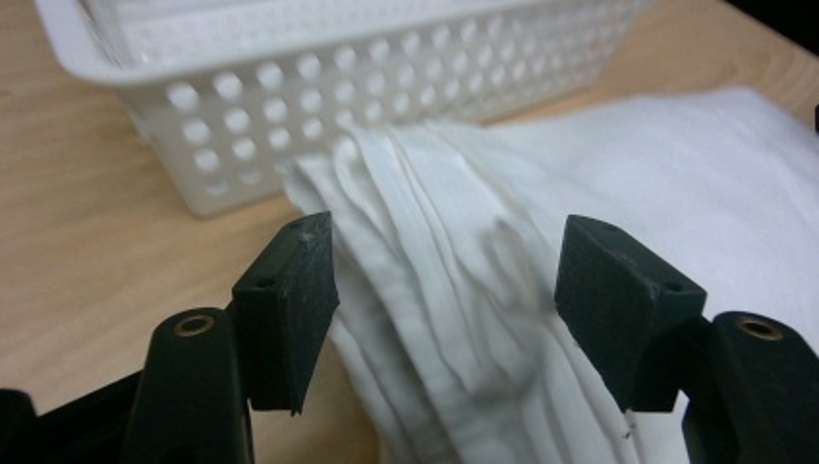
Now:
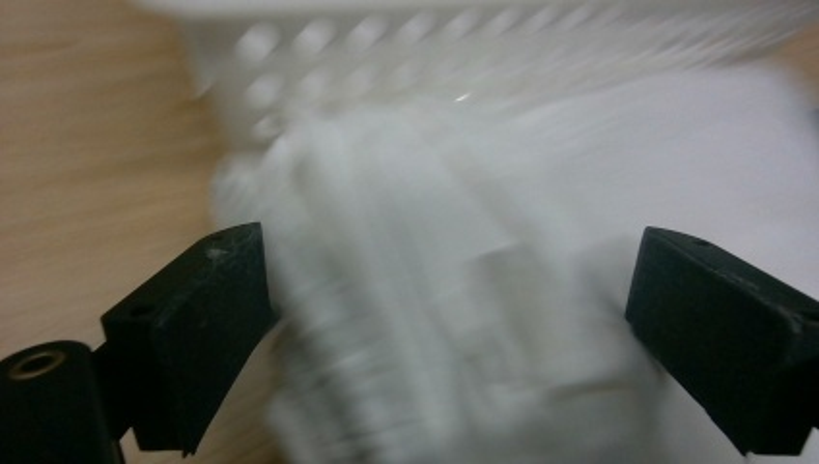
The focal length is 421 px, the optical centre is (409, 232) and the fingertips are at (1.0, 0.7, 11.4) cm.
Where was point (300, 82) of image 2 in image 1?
[169, 93]
